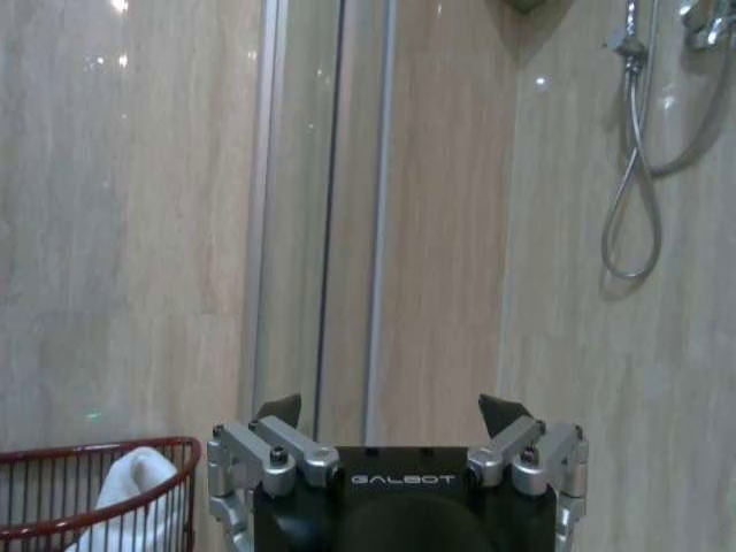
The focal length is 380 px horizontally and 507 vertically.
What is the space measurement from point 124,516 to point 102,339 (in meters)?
0.282

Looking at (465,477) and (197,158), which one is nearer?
(465,477)

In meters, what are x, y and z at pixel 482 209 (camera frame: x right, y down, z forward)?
(0.354, -0.181, 1.237)

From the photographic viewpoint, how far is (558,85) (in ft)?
3.826

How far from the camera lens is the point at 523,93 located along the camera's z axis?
4.151 feet

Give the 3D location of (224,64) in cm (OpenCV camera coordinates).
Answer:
(-33.2, -36.1, 82.1)

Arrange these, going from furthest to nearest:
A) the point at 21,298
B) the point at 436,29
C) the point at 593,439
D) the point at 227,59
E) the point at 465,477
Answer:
the point at 436,29 → the point at 593,439 → the point at 227,59 → the point at 21,298 → the point at 465,477

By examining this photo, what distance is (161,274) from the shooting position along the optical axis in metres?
0.774

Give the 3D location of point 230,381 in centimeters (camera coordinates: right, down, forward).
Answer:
(-32.9, 16.7, 84.9)

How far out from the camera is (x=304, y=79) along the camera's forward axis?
898 millimetres

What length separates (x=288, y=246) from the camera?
0.893 metres

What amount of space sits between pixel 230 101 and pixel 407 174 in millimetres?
492

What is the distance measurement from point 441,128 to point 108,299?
0.914m

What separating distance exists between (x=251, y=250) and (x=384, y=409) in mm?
502

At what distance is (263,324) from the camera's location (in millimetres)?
848

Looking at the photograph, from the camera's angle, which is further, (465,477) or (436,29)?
(436,29)

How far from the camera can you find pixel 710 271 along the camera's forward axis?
83.8 centimetres

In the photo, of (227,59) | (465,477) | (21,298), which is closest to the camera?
(465,477)

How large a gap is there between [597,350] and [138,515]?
108.4cm

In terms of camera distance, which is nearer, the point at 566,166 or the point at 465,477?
the point at 465,477

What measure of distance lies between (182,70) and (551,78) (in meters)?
1.057

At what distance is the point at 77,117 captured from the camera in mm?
697

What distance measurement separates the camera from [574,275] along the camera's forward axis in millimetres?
1084
